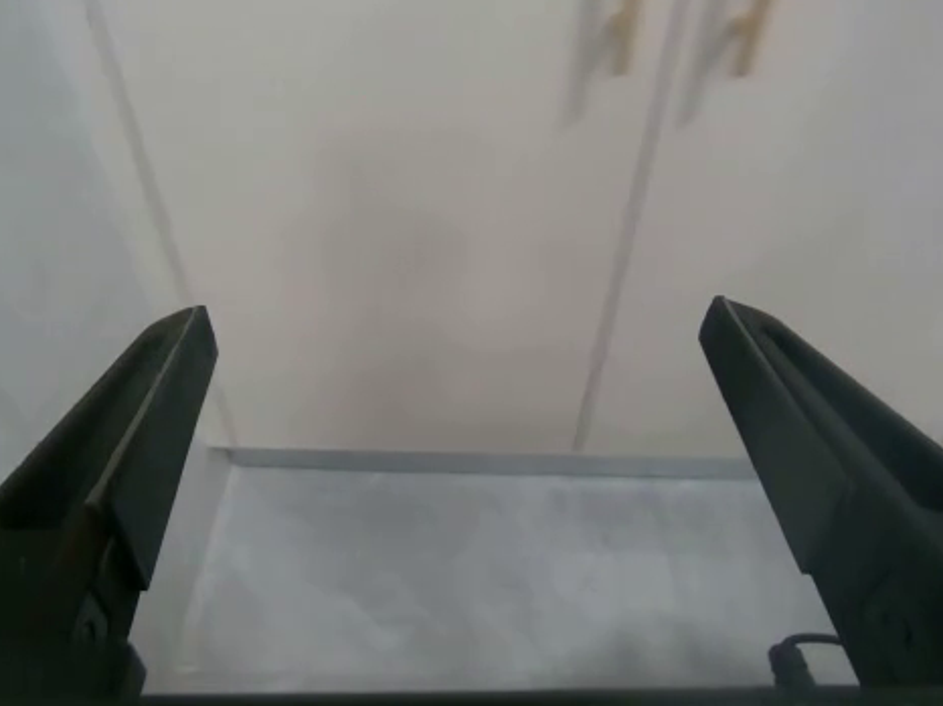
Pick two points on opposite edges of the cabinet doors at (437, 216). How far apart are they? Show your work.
Physical size ≈ 36.5 cm
Opposite edges: (173, 216), (620, 216)
Size in pixels = 620 - 173 = 447 px
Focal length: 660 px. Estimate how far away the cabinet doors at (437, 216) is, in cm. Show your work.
Depth = focal length × physical size / size in pixels = 660 × 36.5 / 447 = 53.9 cm
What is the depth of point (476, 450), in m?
0.739
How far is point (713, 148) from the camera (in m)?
0.493
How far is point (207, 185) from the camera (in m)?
0.523
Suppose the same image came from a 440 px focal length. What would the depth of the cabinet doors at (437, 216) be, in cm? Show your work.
Depth = focal length × physical size / size in pixels = 440 × 36.5 / 447 = 35.9 cm
